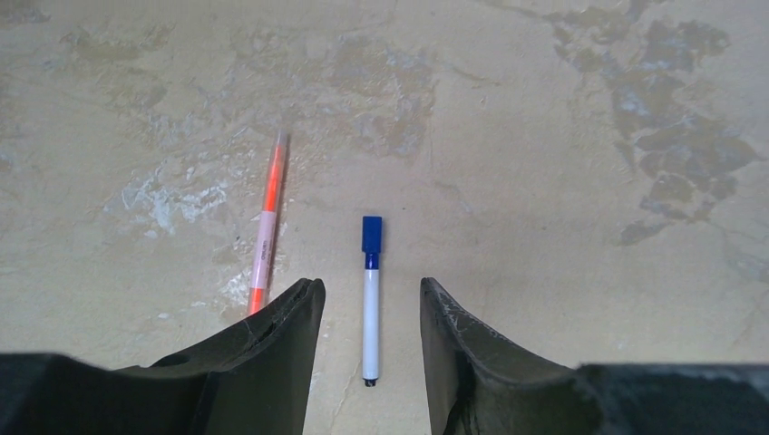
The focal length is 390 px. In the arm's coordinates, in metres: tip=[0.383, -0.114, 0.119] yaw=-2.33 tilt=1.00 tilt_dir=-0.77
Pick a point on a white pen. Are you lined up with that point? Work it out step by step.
White pen: at (369, 317)
Spot straight below the gripper: (374, 284)
Gap right in the image ≈ -0.003 m
Gap up in the image ≈ -0.020 m
Image right, in the arm's axes = (cos(yaw), sin(yaw)) = (cos(-2.33), sin(-2.33)) = (-0.688, -0.725)
Image up, in the arm's axes = (-sin(yaw), cos(yaw)) = (0.725, -0.688)
Move = gap right * image right + gap up * image up = -0.003 * (-0.688, -0.725) + (-0.020) * (0.725, -0.688) = (-0.012, 0.016) m
New position = tip + move = (0.383, -0.114) + (-0.012, 0.016) = (0.371, -0.098) m
Distance to move = sqrt((-0.012)^2 + 0.016^2) = 0.02000 m
Lined up (within 0.02 m)? 0.02000 >= 0.02, so no
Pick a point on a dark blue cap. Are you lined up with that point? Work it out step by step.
Dark blue cap: at (372, 233)
Spot straight below the gripper: (374, 284)
Gap right in the image ≈ -0.001 m
Gap up in the image ≈ 0.032 m
Image right, in the arm's axes = (cos(yaw), sin(yaw)) = (cos(-2.33), sin(-2.33)) = (-0.688, -0.725)
Image up, in the arm's axes = (-sin(yaw), cos(yaw)) = (0.725, -0.688)
Move = gap right * image right + gap up * image up = -0.001 * (-0.688, -0.725) + 0.032 * (0.725, -0.688) = (0.024, -0.021) m
New position = tip + move = (0.383, -0.114) + (0.024, -0.021) = (0.407, -0.135) m
Distance to move = sqrt(0.024^2 + (-0.021)^2) = 0.032 m
Lined up (within 0.02 m)? 0.032 >= 0.02, so no
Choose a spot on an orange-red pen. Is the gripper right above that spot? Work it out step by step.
Orange-red pen: at (268, 217)
Spot straight below the gripper: (374, 284)
Gap right in the image ≈ -0.068 m
Gap up in the image ≈ 0.043 m
Image right, in the arm's axes = (cos(yaw), sin(yaw)) = (cos(-2.33), sin(-2.33)) = (-0.688, -0.725)
Image up, in the arm's axes = (-sin(yaw), cos(yaw)) = (0.725, -0.688)
Move = gap right * image right + gap up * image up = -0.068 * (-0.688, -0.725) + 0.043 * (0.725, -0.688) = (0.078, 0.020) m
New position = tip + move = (0.383, -0.114) + (0.078, 0.020) = (0.461, -0.094) m
Distance to move = sqrt(0.078^2 + 0.020^2) = 0.081 m
Lined up (within 0.02 m)? 0.081 >= 0.02, so no
